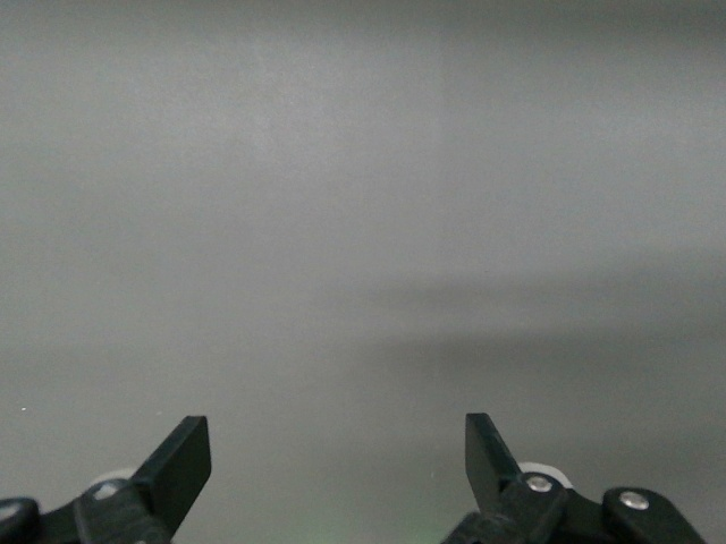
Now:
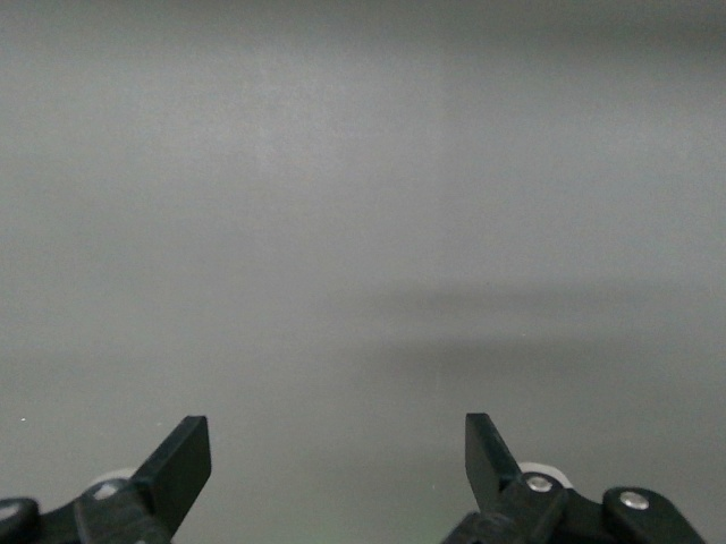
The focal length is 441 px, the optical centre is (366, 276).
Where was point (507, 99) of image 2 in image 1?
[506, 85]
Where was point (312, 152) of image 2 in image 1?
[309, 140]
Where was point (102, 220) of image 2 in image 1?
[98, 210]
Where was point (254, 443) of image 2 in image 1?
[253, 434]
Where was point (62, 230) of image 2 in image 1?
[59, 220]
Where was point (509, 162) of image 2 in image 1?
[508, 150]
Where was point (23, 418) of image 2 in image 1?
[20, 410]
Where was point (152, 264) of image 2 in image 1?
[149, 254]
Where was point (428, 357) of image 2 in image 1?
[427, 347]
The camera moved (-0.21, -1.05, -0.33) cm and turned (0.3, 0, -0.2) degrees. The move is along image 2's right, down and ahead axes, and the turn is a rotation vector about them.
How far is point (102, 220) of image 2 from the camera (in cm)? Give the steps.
Same point in image 1: (98, 210)
Lens distortion: small
With the camera's turn undone = (98, 210) rotated by (-0.3, 0, 0.2) degrees = (98, 211)
Shift in y = 211 - 220 = -9 px, too small to triangulate
Depth by eye ≈ 54.5 cm
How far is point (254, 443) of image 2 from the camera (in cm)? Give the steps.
Same point in image 1: (253, 434)
Lens distortion: small
With the camera's turn undone = (253, 434) rotated by (-0.3, 0, 0.2) degrees = (252, 436)
Shift in y = 436 - 443 = -7 px, too small to triangulate
Depth by eye ≈ 60.4 cm
